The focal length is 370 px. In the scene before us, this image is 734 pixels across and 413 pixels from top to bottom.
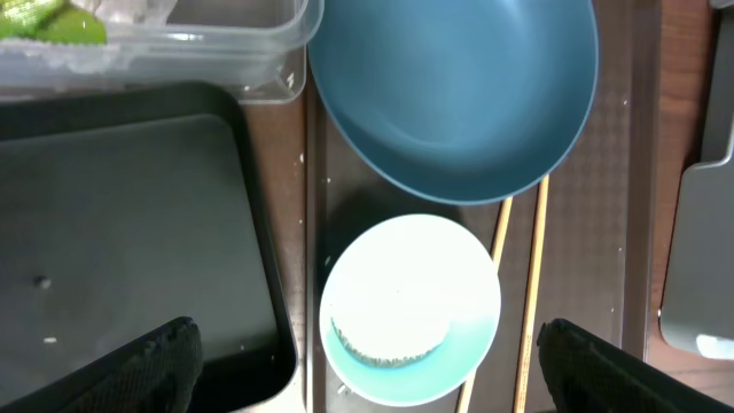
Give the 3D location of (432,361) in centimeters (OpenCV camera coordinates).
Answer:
(4.5, 11.0, 26.5)

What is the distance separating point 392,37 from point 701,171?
1.002ft

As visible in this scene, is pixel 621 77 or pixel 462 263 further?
pixel 621 77

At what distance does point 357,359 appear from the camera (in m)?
0.256

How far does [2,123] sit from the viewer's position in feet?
0.630

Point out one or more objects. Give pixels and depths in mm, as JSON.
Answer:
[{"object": "yellow-green wrapper", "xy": [57, 24], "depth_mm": 125}]

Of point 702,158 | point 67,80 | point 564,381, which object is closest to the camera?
point 564,381

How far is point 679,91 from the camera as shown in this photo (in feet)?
1.130

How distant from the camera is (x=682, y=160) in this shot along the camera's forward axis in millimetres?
349

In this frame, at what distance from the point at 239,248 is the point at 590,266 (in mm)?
291

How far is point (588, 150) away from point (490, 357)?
0.636 feet

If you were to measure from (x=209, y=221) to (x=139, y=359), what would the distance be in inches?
7.11

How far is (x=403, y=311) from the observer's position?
0.879 ft

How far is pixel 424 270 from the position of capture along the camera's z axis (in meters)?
0.268

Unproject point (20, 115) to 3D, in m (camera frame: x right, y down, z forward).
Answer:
(-0.178, -0.047, 0.188)

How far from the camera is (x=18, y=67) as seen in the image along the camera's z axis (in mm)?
189

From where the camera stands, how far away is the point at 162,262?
0.234m

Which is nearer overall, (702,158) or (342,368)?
(342,368)
